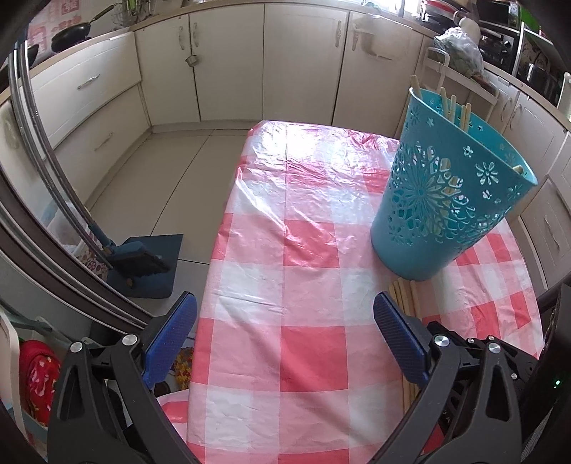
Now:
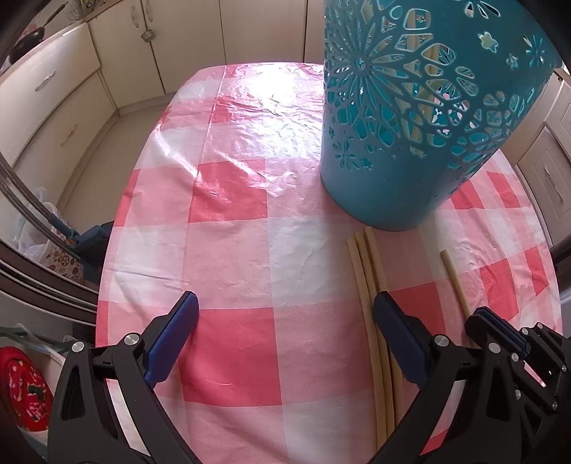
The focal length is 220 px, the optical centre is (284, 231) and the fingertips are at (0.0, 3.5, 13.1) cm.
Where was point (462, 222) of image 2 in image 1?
[461, 275]
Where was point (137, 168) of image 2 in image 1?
[229, 211]
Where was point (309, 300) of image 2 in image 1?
[366, 322]
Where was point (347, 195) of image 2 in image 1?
[389, 256]
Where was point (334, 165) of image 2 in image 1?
[384, 236]
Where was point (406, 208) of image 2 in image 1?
[426, 267]
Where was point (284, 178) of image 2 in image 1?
[348, 240]
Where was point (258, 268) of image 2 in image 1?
[335, 301]
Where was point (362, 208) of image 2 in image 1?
[398, 265]
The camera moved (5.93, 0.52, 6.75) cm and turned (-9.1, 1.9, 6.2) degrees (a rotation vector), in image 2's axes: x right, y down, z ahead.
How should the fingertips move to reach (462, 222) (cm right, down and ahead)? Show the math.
Same point in image 1: (461, 275)
Lens distortion: too large to triangulate
Depth ≈ 14.6 cm
Right of the camera ≈ 15.6 cm
Down from the camera ≈ -0.8 cm
Offset = (right, down, depth) - fingertips = (15.6, -0.8, 14.6) - (0.0, 3.5, 13.1) = (15.6, -4.3, 1.5) cm
Between the fingers? no
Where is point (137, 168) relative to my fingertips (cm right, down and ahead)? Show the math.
Same point in image 1: (229, 211)
Lens distortion: too large to triangulate
Depth ≈ 15.8 cm
Right of the camera ≈ -13.0 cm
Down from the camera ≈ -5.6 cm
Offset = (right, down, depth) - fingertips = (-13.0, -5.6, 15.8) - (0.0, 3.5, 13.1) = (-13.0, -9.1, 2.7) cm
Between the fingers? no
